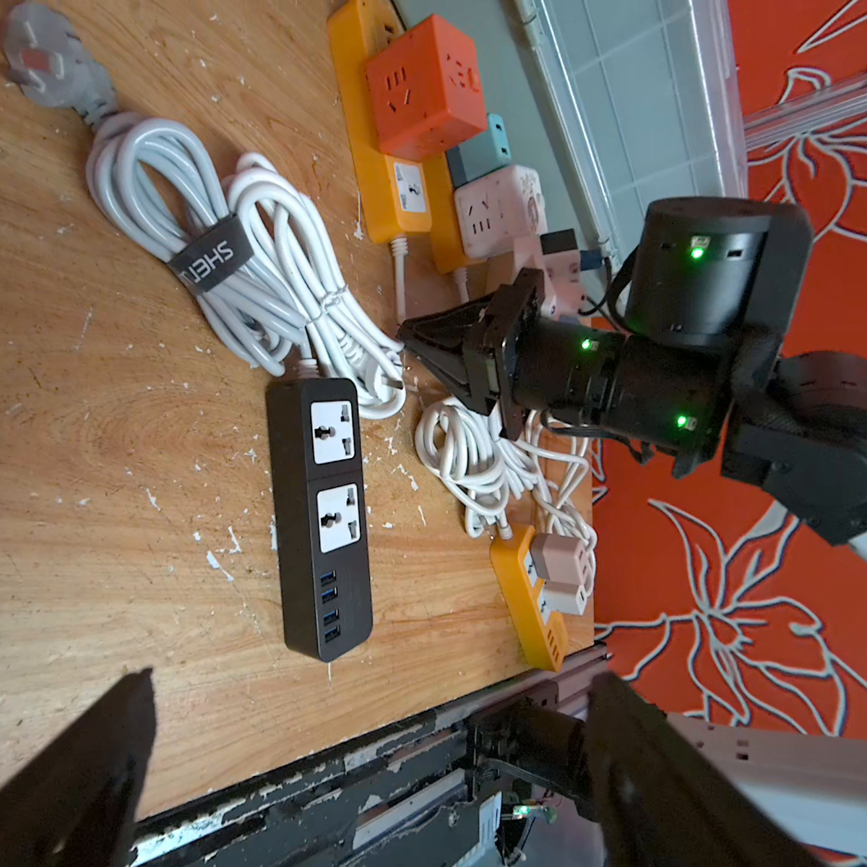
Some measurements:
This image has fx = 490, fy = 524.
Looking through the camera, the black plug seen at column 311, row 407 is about 28 centimetres away.
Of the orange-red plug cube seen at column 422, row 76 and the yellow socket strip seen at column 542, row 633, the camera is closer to the orange-red plug cube.
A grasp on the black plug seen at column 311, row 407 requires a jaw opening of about 6 centimetres.
